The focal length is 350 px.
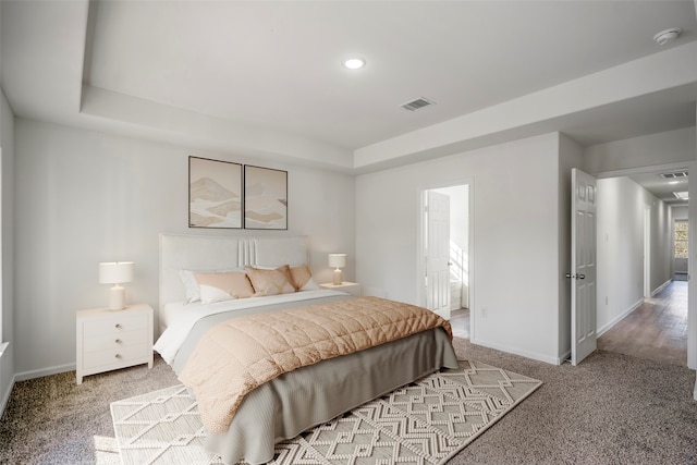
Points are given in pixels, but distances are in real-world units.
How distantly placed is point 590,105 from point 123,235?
176 inches

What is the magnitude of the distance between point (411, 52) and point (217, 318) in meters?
2.52

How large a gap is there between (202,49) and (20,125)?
79.7 inches

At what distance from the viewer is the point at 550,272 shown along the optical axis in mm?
3609

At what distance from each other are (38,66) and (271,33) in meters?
1.48

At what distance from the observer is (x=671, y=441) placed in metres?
2.19

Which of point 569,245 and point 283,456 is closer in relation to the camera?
point 283,456

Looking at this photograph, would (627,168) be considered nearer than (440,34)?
No

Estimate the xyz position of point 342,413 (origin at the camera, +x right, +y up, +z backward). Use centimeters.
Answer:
(-4, -126, -247)

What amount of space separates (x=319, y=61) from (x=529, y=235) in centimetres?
277

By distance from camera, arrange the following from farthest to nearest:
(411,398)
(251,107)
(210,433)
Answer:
(251,107) > (411,398) > (210,433)

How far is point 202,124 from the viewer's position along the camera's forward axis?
371 cm

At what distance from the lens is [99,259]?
11.5ft

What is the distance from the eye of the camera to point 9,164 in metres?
2.88

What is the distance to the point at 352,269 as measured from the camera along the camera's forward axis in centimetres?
582

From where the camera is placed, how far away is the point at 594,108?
2891 millimetres

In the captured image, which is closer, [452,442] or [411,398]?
[452,442]

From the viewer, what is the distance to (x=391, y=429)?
2.32 meters

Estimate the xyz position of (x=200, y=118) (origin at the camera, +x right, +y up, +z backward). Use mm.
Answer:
(-1547, 1199, -3701)

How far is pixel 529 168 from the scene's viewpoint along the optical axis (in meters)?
3.76

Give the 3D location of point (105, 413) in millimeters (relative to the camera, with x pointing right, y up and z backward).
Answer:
(-1735, -1289, -2518)

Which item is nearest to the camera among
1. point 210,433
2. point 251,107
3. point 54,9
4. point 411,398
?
point 54,9

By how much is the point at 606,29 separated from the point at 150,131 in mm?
3796
